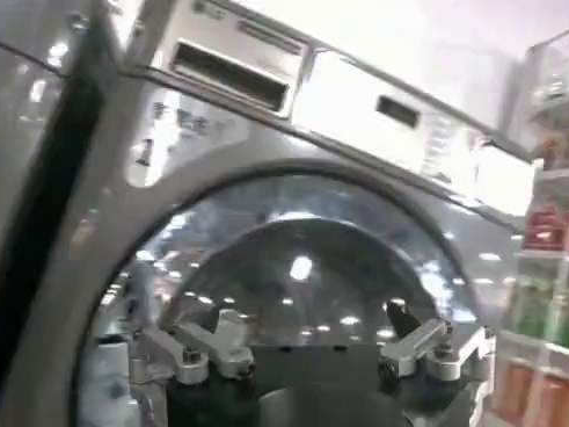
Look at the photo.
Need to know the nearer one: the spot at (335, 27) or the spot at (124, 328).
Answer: spot at (124, 328)
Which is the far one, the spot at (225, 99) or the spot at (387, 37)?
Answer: spot at (387, 37)
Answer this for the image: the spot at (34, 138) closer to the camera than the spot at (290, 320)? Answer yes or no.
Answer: Yes
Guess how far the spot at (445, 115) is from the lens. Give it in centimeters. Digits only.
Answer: 57.7
